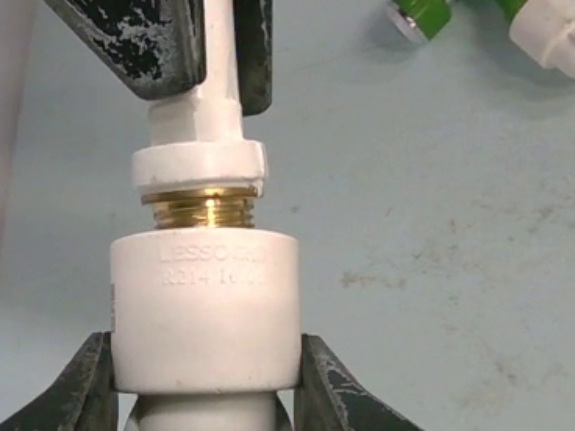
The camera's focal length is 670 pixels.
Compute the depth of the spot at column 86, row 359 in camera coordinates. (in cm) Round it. 12 centimeters
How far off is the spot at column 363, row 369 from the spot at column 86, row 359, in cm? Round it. 37 centimeters
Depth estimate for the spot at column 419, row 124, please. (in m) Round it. 0.48 meters
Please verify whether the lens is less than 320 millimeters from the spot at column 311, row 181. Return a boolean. false
